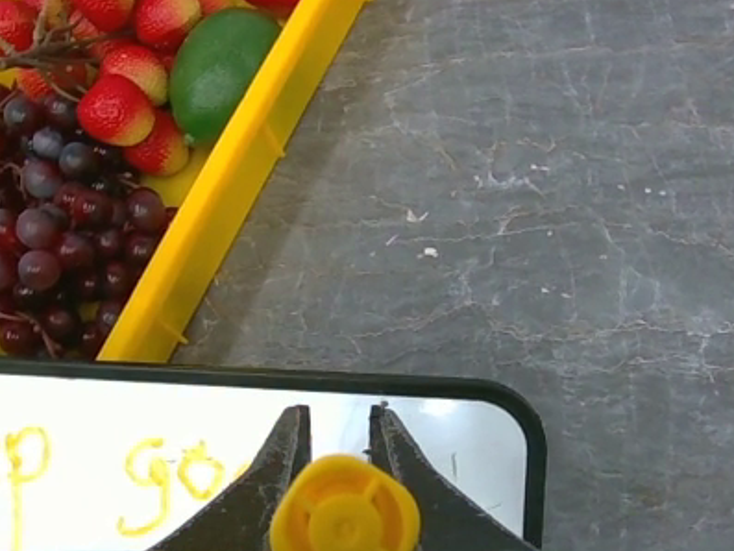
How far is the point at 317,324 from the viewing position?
390 mm

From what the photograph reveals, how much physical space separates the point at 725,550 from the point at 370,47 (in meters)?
0.345

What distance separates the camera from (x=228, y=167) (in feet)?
1.227

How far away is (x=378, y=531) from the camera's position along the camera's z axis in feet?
0.261

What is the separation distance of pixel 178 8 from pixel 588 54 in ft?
0.781

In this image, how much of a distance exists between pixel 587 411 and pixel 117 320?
0.794 ft

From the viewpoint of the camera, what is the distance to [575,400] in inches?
13.50

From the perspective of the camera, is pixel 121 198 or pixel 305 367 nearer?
pixel 305 367

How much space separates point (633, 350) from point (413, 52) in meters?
0.229

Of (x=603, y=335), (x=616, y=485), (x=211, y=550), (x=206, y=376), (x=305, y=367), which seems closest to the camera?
(x=211, y=550)

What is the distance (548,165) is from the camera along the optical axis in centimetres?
40.4

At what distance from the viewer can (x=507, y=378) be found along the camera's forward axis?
13.95 inches

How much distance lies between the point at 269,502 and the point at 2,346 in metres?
0.322

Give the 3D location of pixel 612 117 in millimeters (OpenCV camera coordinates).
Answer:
(136, -86, 409)

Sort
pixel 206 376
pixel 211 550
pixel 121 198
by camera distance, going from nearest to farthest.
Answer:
1. pixel 211 550
2. pixel 206 376
3. pixel 121 198

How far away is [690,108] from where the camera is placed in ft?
1.319

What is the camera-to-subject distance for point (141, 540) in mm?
242

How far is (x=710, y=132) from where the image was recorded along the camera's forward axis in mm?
393

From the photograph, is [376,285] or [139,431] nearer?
[139,431]

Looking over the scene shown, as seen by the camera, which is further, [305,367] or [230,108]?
[230,108]

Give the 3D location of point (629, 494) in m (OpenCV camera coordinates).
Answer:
(0.118, 0.098, 0.319)

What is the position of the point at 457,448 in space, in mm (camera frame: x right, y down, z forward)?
(27, 52, 215)

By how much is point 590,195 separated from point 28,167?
306mm
